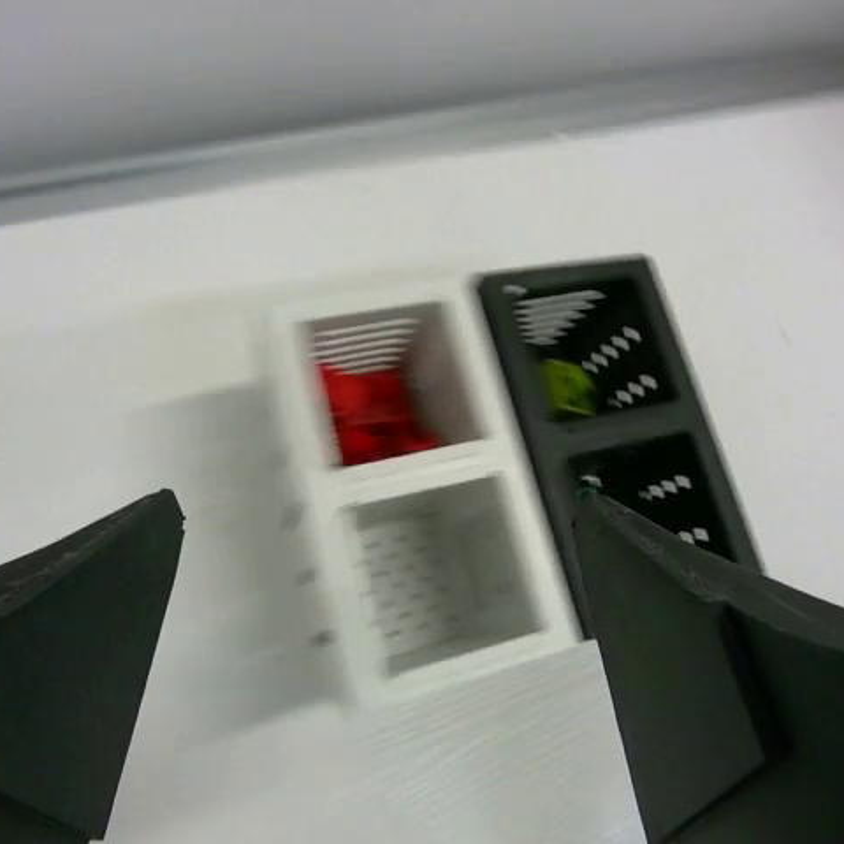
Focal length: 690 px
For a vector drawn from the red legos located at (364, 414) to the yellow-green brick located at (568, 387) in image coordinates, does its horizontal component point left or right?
right
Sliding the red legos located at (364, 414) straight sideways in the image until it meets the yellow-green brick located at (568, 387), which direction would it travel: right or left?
right
